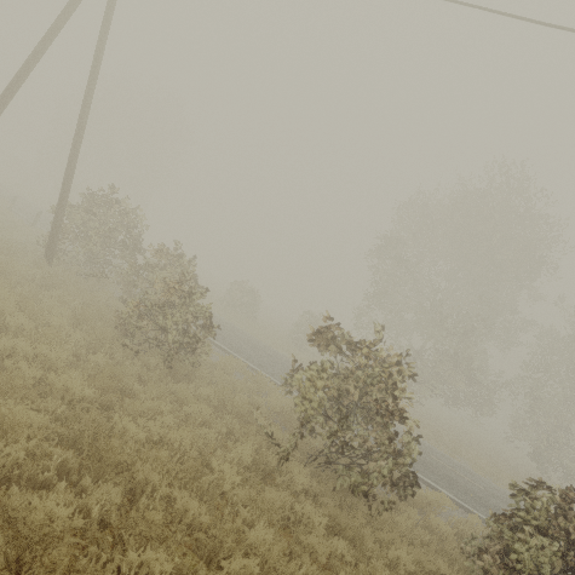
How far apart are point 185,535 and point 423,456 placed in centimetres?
1189

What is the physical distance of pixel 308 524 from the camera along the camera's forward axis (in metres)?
5.78

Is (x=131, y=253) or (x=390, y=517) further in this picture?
(x=131, y=253)

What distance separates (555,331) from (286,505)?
29115mm

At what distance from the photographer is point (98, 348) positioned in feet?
29.7

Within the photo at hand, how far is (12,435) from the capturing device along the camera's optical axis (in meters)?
4.50

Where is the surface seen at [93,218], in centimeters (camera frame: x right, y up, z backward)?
(-697, 238, -1488)

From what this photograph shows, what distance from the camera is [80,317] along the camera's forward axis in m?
9.94

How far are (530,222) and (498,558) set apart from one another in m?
24.2

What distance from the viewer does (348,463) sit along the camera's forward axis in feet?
28.6

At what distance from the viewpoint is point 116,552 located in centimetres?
379

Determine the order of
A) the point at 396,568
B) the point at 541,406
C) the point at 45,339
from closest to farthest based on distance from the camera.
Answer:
1. the point at 396,568
2. the point at 45,339
3. the point at 541,406

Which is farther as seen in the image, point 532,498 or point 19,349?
point 19,349

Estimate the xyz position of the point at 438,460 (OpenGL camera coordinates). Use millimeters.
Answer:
(6215, -7125, -14822)

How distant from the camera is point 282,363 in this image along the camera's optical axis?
18680 millimetres

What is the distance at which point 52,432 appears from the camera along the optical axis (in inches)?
214

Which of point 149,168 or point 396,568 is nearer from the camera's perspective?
point 396,568

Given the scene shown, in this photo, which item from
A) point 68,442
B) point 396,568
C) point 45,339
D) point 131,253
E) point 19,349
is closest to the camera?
point 68,442

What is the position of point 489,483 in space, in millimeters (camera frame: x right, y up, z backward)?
(8962, -8709, -15781)

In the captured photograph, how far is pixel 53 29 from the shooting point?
12.2 meters
